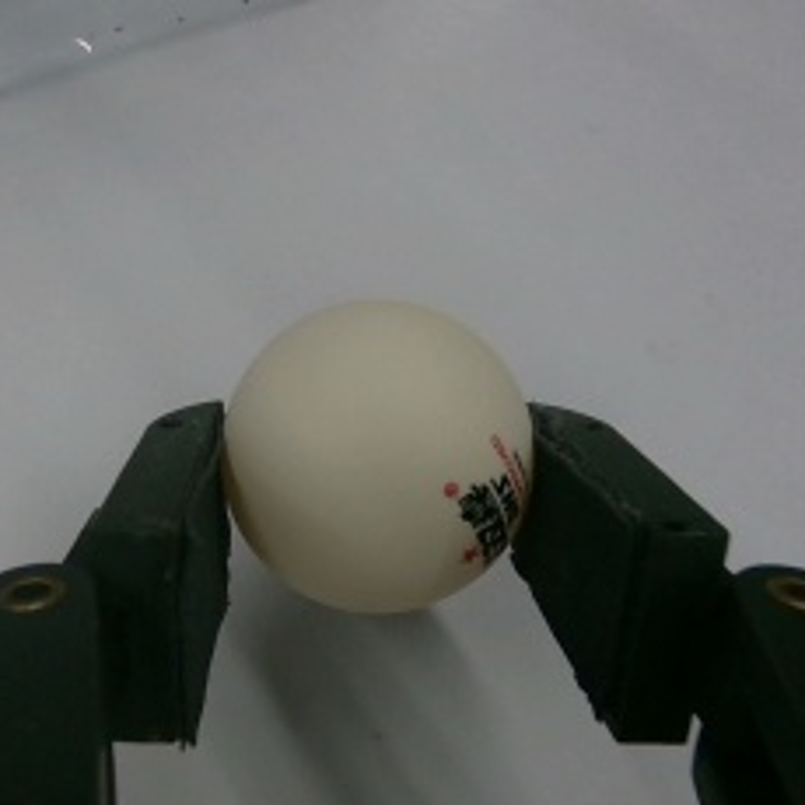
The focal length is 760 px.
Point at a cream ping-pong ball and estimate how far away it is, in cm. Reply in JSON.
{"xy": [376, 456], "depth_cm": 7.3}
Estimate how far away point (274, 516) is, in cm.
8.1
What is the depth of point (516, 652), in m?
0.12
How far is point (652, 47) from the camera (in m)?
0.20
